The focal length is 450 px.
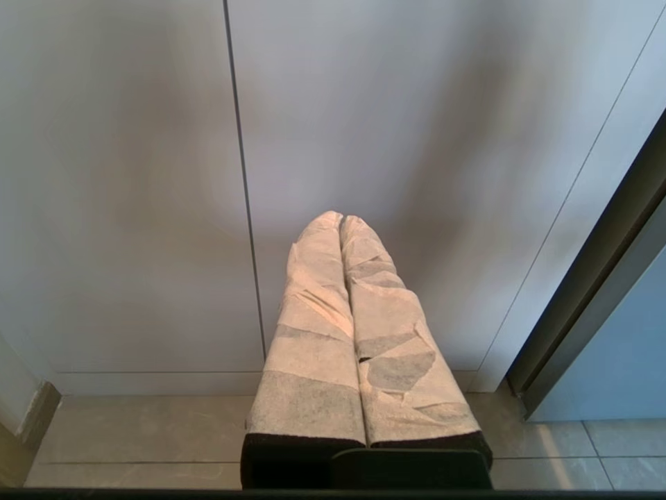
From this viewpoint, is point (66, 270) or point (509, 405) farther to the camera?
point (509, 405)

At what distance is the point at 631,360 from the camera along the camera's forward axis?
2.817 ft

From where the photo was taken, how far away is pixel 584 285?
2.643ft

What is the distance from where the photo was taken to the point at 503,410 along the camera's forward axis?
1052 mm

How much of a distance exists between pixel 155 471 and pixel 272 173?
2.123 ft

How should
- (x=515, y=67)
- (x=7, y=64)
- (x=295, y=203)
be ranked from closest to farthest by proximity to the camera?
(x=7, y=64), (x=515, y=67), (x=295, y=203)

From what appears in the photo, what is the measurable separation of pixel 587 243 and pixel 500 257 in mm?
168

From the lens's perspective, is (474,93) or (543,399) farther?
(543,399)

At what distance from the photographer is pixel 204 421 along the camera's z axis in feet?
3.037

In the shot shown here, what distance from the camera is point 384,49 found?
19.61 inches

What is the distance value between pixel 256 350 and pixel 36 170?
0.489m

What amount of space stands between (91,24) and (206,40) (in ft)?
0.366

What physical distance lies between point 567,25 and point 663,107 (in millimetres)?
191

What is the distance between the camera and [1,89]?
1.521 feet

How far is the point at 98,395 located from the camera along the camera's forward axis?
2.980 feet

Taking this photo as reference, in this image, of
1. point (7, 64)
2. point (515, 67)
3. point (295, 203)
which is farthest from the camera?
point (295, 203)

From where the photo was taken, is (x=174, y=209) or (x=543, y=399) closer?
(x=174, y=209)

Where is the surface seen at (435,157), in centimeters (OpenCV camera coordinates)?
(12.8, -12.0, 60.3)

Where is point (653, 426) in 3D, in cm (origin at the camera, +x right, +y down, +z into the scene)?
(68.8, 38.1, 104.9)

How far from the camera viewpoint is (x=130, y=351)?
2.689ft

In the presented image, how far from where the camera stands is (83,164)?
0.541m

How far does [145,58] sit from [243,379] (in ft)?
2.173

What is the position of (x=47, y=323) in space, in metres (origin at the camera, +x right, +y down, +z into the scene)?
(-0.481, 0.124, 0.731)
